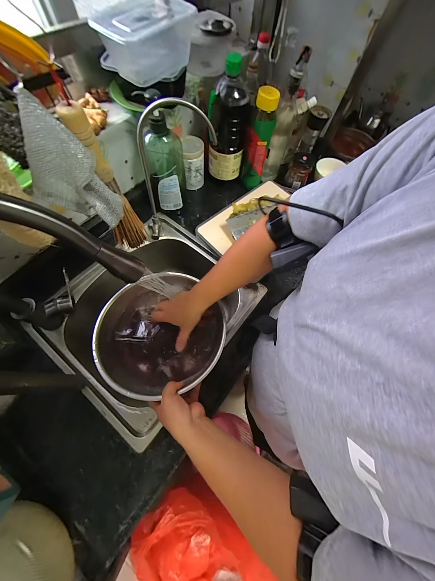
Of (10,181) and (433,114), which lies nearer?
(433,114)

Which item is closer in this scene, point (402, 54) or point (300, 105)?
point (300, 105)

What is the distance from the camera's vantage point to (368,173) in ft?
0.687

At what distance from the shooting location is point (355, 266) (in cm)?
19.3

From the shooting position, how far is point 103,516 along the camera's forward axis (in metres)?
0.357

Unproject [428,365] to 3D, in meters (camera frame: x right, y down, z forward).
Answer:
(0.139, 0.049, 0.137)

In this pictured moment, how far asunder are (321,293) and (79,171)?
12.58 inches

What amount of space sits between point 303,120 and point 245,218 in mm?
374

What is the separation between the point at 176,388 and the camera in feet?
1.194

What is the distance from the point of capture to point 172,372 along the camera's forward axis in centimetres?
44.0

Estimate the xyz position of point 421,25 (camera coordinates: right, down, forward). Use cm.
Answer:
(61.0, -78.9, 61.7)

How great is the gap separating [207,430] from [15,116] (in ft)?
1.503

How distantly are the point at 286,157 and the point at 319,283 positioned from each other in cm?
72.5

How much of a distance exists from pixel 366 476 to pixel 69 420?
59.4 cm

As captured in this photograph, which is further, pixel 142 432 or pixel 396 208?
pixel 142 432

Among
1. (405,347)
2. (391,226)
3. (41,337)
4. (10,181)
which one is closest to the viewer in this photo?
(405,347)

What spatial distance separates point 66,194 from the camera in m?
0.272

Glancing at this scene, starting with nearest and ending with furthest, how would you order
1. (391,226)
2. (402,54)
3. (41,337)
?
(391,226) → (41,337) → (402,54)

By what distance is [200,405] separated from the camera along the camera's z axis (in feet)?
1.182

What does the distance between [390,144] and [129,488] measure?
622mm

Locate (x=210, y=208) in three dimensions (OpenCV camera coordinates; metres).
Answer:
(-0.021, -0.259, 0.657)

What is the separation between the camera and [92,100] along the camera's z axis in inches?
17.89

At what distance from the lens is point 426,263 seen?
0.495ft
